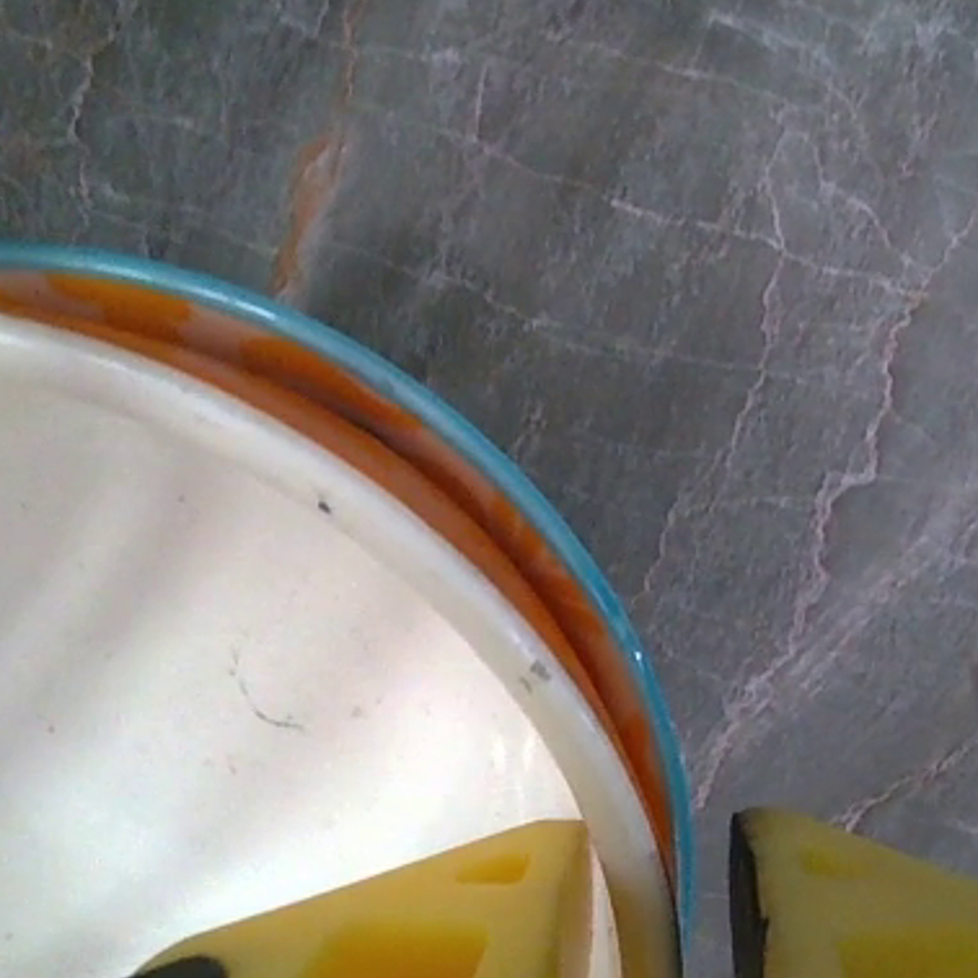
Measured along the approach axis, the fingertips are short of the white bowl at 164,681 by 3.4 centimetres.
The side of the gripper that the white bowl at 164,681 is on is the left.
